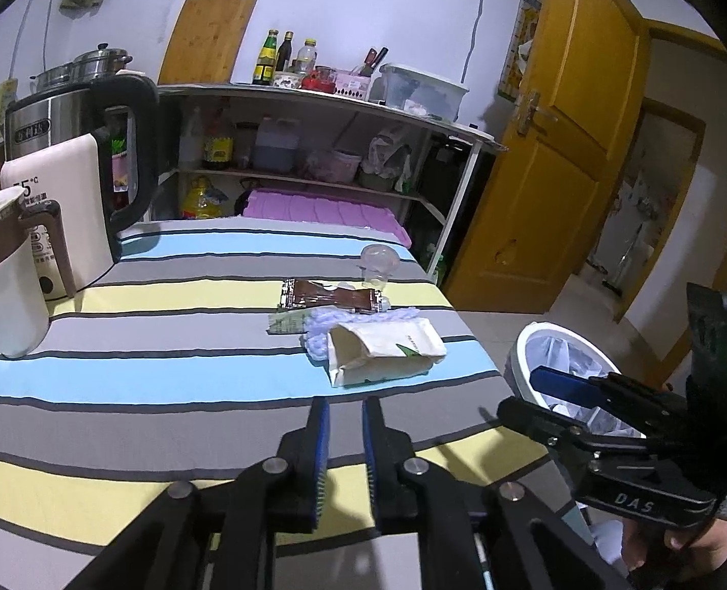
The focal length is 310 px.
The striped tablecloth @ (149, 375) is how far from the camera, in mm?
Roughly 189 millimeters from the viewpoint.
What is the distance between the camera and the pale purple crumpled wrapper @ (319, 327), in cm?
23.7 centimeters from the camera.
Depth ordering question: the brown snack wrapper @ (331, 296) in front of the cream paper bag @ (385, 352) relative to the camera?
no
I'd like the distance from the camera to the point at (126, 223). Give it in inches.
It's about 10.9 inches away.
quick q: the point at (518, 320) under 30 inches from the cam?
no
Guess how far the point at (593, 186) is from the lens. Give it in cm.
Close to 119.6 centimeters.
